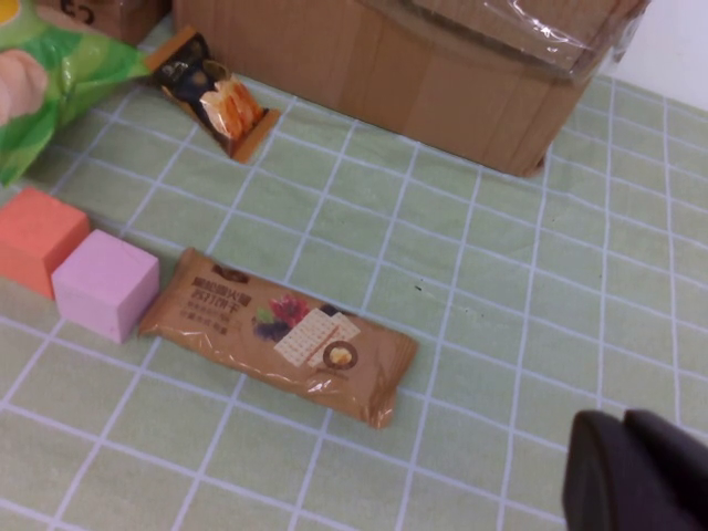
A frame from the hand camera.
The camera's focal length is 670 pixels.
camera range to point 535,412 (millimetres)	372
point 48,42 → point 362,478 length (millimetres)	278
point 205,319 depth (from camera) (millimetres)	340
point-to-point distance point 408,351–point 693,115 (millimetres)	394
